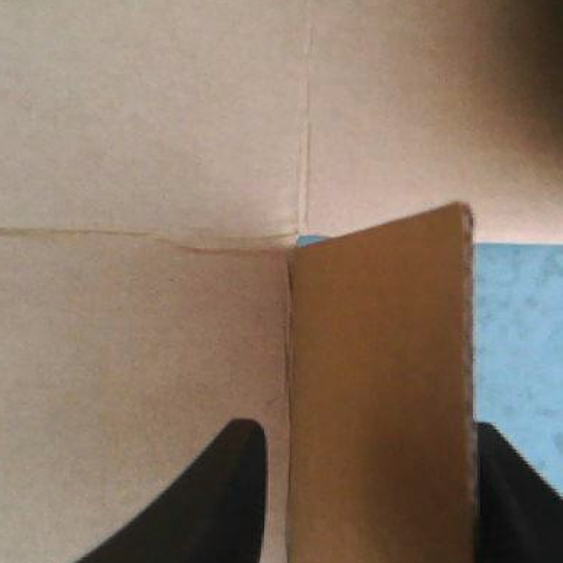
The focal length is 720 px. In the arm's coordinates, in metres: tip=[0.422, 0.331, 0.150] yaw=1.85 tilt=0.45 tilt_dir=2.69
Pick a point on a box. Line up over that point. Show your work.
Box: at (121, 142)
Going straight down, the gripper lands at: (361, 472)
Error right in the picture ~ -0.039 m
Error up in the picture ~ 0.061 m
Picture right, in the arm's axes = (cos(yaw), sin(yaw)) = (cos(1.85), sin(1.85)) = (-0.276, 0.961)
Picture up, in the arm's axes = (-sin(yaw), cos(yaw)) = (-0.961, -0.276)
Move = error right * picture right + error up * picture up = -0.039 * (-0.276, 0.961) + 0.061 * (-0.961, -0.276) = (-0.048, -0.054) m
New position = tip + move = (0.422, 0.331) + (-0.048, -0.054) = (0.374, 0.277) m
Length of the move = sqrt((-0.048)**2 + (-0.054)**2) = 0.072 m
Already lined up (within 0.02 m)? 0.072 >= 0.02, so no
